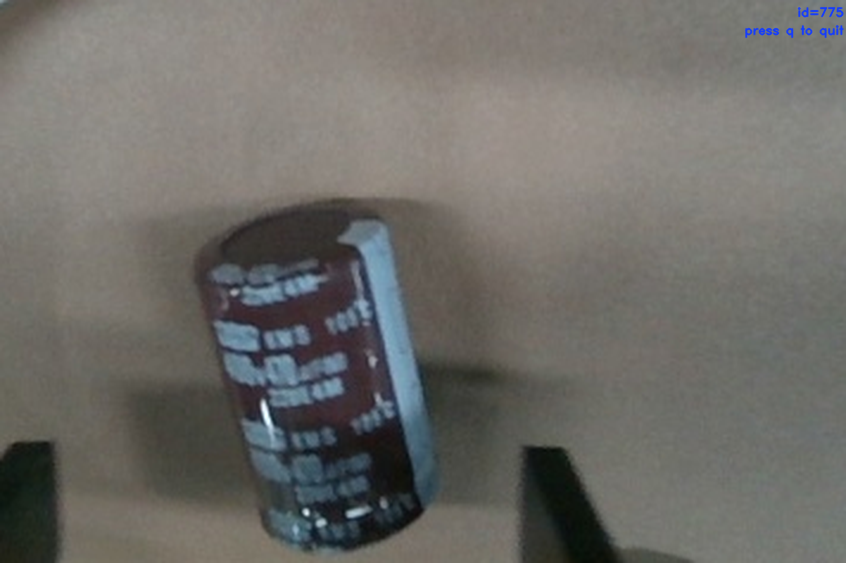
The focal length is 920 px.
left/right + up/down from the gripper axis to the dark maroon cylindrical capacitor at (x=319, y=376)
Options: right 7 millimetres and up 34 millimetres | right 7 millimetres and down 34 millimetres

right 7 millimetres and up 34 millimetres

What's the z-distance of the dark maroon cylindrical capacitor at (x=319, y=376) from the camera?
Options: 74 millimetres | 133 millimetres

133 millimetres

